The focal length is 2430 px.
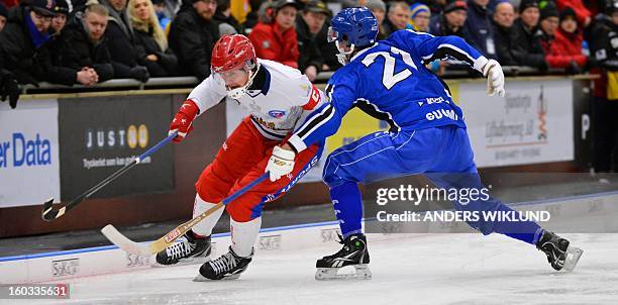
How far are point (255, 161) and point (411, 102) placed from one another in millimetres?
953

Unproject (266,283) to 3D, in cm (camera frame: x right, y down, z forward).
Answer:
(-24, 72, 1342)

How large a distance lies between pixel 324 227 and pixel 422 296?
187 inches

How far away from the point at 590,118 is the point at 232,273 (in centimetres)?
1120

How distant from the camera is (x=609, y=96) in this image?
24.2m

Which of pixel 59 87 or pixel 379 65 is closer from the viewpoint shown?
pixel 379 65

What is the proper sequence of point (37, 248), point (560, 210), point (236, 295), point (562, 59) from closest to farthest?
point (236, 295) → point (37, 248) → point (560, 210) → point (562, 59)

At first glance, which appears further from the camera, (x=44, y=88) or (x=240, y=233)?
(x=44, y=88)

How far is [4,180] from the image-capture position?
54.1 feet

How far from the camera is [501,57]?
23.0 metres

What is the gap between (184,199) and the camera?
1872cm

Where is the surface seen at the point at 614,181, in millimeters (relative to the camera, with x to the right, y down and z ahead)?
(2643, 249, 21016)

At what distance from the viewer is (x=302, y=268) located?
48.5ft

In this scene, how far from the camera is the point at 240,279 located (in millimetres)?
13734

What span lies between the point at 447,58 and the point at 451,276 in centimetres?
123

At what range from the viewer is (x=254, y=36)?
19547 mm

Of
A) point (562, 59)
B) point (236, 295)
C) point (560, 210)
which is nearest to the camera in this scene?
point (236, 295)

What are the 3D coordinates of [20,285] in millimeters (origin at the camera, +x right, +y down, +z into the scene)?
(-1637, 754, 13797)

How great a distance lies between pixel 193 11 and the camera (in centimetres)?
1908

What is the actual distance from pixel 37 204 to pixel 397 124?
408 cm

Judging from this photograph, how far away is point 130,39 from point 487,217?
5.36m

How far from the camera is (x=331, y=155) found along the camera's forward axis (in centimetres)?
1337

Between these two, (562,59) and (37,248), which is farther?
(562,59)
